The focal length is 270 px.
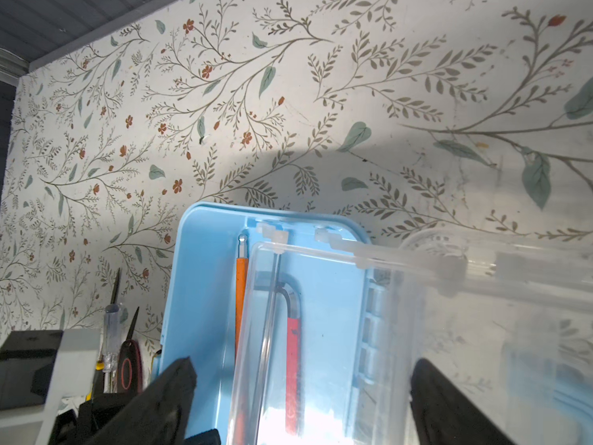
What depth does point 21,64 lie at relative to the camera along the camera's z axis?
0.59 meters

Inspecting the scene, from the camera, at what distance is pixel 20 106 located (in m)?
0.55

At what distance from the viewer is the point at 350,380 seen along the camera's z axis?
21.0cm

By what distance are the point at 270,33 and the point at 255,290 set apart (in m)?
0.25

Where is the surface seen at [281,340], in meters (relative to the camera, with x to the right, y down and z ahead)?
(-0.014, 0.098, 0.238)

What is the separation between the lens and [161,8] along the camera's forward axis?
1.242 ft

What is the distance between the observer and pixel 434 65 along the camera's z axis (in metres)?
0.21

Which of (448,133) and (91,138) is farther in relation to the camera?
(91,138)

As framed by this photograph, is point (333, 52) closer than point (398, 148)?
No

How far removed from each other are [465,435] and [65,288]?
527 millimetres

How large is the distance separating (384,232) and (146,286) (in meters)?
0.29

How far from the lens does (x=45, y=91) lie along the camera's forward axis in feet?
1.66

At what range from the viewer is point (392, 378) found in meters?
0.20

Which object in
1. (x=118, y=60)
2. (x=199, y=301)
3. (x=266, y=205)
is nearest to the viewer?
(x=199, y=301)

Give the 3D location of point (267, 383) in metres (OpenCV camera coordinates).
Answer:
(-0.026, 0.136, 0.241)

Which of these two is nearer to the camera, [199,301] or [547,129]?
[547,129]

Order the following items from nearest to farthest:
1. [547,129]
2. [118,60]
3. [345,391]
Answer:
[547,129] < [345,391] < [118,60]

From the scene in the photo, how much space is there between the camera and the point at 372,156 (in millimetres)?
223

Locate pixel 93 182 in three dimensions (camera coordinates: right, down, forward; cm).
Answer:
(-30.5, -5.7, 40.7)

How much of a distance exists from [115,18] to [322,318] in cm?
57.2

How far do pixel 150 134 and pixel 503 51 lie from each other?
38.0cm

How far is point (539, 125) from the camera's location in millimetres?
175

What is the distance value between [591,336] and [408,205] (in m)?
0.13
